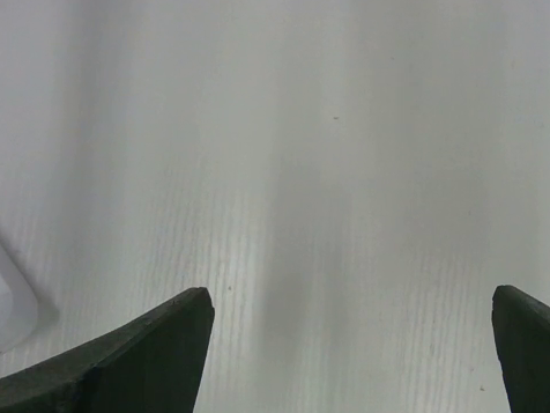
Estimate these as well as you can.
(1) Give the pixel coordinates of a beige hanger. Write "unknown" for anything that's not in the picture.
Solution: unknown
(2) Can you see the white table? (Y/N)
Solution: Y
